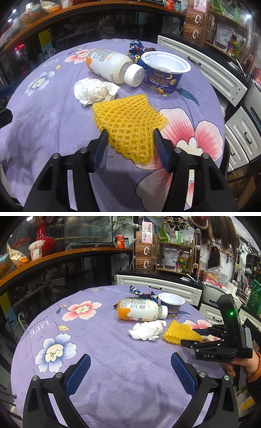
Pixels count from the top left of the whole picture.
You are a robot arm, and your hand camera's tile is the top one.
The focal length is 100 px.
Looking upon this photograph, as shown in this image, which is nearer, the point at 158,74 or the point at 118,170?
the point at 118,170

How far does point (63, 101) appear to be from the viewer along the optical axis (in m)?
0.17

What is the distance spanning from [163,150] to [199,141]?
0.09m

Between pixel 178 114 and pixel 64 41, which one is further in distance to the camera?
pixel 64 41

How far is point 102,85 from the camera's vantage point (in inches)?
5.98

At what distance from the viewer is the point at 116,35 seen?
4.077ft

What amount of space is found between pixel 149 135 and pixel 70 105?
14.8 cm

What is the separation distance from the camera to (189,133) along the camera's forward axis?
130 mm

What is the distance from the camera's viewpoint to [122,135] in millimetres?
108

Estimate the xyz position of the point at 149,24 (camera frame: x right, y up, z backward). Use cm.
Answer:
(26.6, 113.1, -105.4)

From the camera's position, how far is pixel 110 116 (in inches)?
4.87

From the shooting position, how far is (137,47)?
0.22 meters

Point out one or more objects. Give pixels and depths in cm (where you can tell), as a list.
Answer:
- dark chair (226,153)
- crumpled white tissue (93,91): 14.5 cm
- white bottle (109,63): 16.6 cm
- blue wrapper (137,45): 24.0 cm
- empty yogurt cup (164,73): 14.8 cm
- yellow foam net (127,117)

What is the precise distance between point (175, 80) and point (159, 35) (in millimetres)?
793

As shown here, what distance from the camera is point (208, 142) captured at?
116 millimetres

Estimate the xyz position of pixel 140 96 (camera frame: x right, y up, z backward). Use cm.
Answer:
(1.6, 1.5, -16.0)

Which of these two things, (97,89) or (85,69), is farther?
(85,69)

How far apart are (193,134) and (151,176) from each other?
0.294ft
